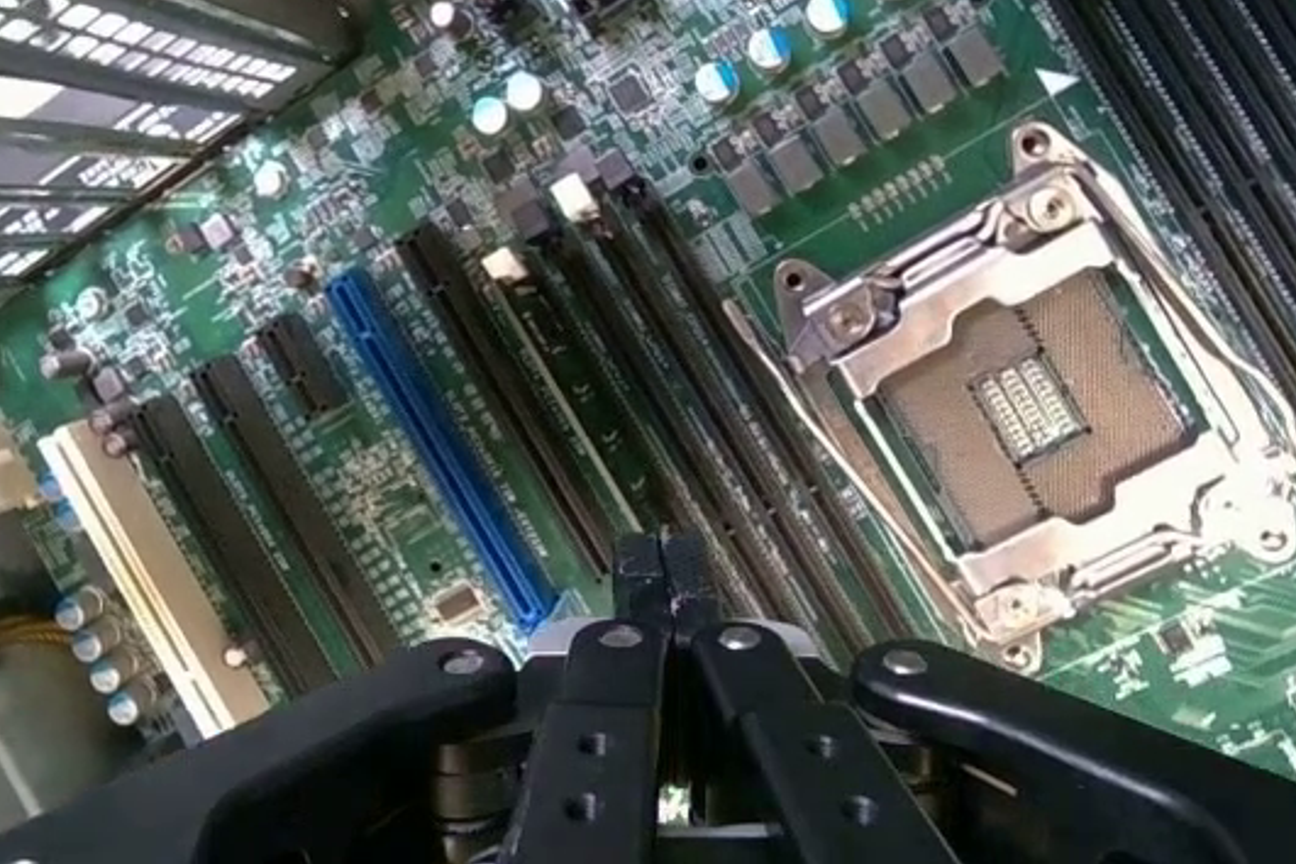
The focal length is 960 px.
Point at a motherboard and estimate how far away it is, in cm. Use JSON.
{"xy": [838, 213], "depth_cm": 20.5}
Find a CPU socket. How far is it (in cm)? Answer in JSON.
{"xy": [1065, 428], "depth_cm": 19.8}
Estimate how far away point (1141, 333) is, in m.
0.194
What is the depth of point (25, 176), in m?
0.190
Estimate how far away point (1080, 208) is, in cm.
19.1
